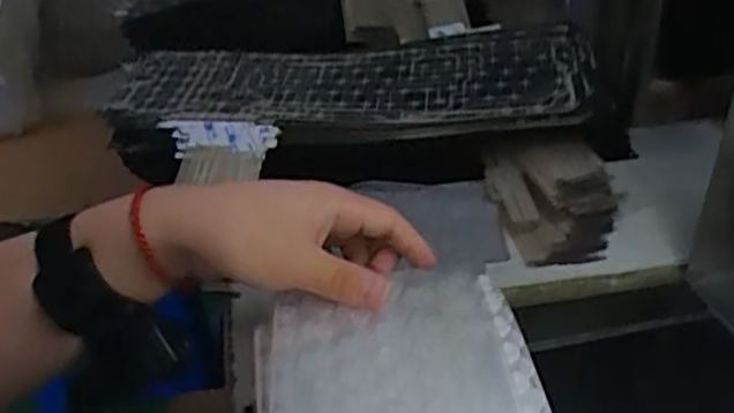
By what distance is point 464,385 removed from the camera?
0.355 m

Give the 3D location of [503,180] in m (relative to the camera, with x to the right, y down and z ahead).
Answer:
(0.109, -0.021, 0.607)

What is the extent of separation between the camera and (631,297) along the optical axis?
54.3cm

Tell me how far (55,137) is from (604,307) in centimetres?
73.9

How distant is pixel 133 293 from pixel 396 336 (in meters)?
0.154

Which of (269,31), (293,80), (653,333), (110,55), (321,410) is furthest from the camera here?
(110,55)

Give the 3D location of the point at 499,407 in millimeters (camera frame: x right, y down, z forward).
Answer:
(60, 91, 343)

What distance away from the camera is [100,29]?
1.180 metres

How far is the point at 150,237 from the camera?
0.414 metres

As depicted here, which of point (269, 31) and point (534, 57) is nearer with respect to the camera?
point (534, 57)

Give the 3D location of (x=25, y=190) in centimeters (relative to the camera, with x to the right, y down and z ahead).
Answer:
(-46.0, -2.1, 102.2)

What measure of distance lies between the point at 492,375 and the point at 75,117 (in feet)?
2.510

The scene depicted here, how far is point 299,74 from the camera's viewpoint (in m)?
0.635

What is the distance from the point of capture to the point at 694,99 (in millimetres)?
775

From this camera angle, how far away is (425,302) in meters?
0.410

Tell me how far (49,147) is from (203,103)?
1.548 feet

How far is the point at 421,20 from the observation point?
70.4 cm

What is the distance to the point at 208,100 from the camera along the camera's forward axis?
613mm

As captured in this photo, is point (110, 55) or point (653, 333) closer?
point (653, 333)

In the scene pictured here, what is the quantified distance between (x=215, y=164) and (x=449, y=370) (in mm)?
267

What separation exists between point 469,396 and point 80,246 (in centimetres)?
22.4

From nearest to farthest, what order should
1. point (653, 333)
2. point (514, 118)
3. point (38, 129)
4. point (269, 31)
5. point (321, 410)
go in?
point (321, 410) → point (653, 333) → point (514, 118) → point (269, 31) → point (38, 129)

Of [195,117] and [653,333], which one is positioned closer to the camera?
[653,333]
